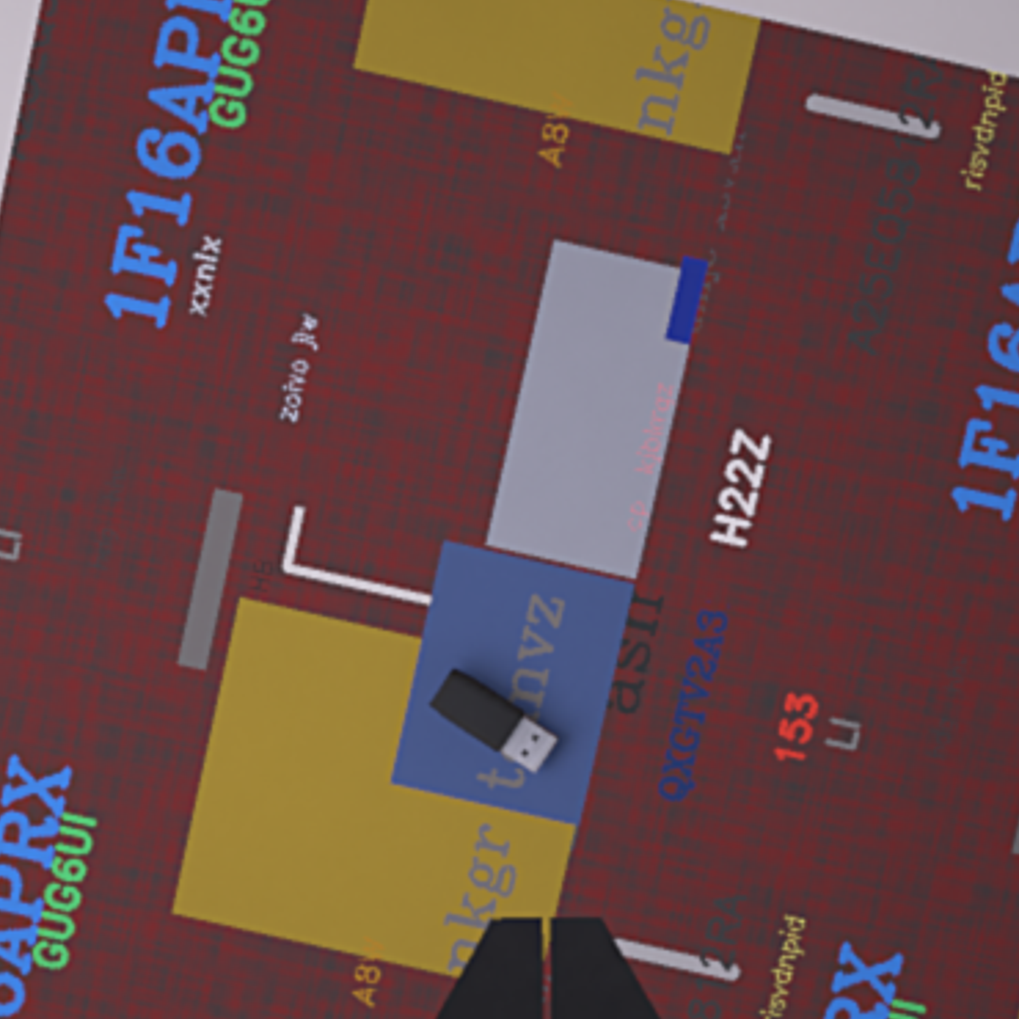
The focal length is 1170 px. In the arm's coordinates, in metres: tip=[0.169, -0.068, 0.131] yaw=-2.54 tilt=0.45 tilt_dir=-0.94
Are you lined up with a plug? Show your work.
Plug: at (491, 720)
Going straight down, the gripper lands at: (557, 676)
Gap right in the picture ≈ -0.019 m
Gap up in the picture ≈ -0.011 m
Picture right, in the arm's axes = (cos(yaw), sin(yaw)) = (cos(-2.54), sin(-2.54)) = (-0.824, -0.566)
Picture up, in the arm's axes = (-sin(yaw), cos(yaw)) = (0.566, -0.824)
Move = gap right · picture right + gap up · picture up = -0.019 · (-0.824, -0.566) + (-0.011) · (0.566, -0.824) = (0.009, 0.020) m
New position = tip + move = (0.169, -0.068) + (0.009, 0.020) = (0.178, -0.048) m
Length of the move = √(0.009² + 0.020²) = 0.022 m
Lined up (within 0.02 m)? 0.022 ≥ 0.02, so no
